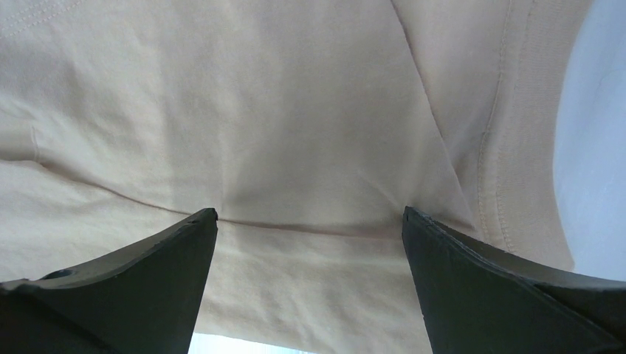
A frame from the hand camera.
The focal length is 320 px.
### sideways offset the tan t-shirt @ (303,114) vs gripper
Left by 3 mm

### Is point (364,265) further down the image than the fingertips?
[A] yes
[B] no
[A] yes

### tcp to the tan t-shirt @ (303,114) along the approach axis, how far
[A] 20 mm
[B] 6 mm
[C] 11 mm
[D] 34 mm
[D] 34 mm

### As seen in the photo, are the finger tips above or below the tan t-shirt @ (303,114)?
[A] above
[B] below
[B] below

